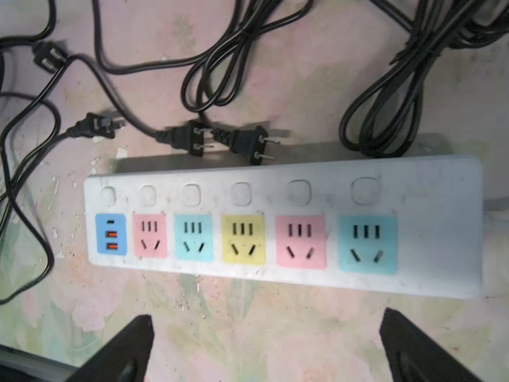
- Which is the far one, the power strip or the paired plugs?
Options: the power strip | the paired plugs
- the paired plugs
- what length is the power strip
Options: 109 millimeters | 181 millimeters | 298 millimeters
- 298 millimeters
